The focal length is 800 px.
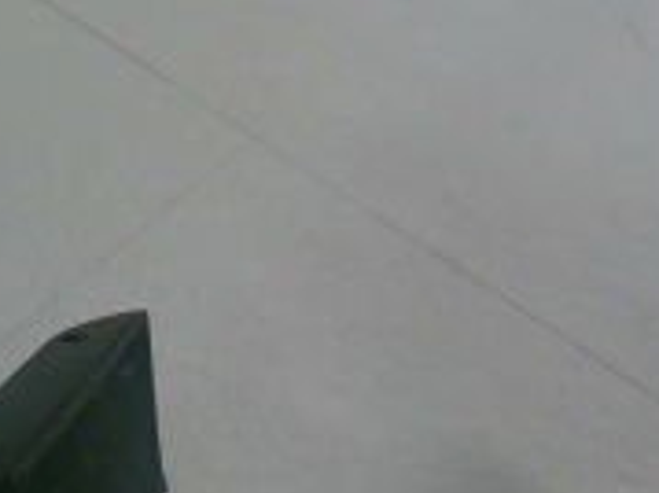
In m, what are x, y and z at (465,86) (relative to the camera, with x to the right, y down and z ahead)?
(0.033, -0.038, 0.192)

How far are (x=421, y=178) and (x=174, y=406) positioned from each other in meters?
0.072

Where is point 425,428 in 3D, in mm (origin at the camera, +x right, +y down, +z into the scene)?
(17, 33, 142)

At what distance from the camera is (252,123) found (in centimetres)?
18.9

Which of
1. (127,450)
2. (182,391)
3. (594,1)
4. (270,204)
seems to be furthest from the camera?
(594,1)

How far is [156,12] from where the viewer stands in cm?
21.5

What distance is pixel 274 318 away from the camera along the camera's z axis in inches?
6.20

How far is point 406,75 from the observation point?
0.642 ft

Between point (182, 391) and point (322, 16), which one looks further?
point (322, 16)

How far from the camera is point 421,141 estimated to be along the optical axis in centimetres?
18.3

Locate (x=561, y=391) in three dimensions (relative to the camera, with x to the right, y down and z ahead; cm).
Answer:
(4.3, 2.7, 14.5)

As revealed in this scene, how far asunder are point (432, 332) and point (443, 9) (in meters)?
0.096

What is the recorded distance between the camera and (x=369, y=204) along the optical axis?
17.3cm

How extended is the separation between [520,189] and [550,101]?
2.8 centimetres

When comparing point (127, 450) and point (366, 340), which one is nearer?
point (127, 450)

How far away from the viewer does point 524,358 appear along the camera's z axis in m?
0.149

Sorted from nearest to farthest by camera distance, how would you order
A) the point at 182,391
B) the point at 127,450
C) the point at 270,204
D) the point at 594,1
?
1. the point at 127,450
2. the point at 182,391
3. the point at 270,204
4. the point at 594,1

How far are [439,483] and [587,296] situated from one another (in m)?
0.049

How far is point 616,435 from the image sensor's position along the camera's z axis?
0.139 meters

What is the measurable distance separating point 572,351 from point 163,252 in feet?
0.278

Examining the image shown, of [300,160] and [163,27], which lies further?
[163,27]

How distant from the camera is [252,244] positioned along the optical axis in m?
0.168
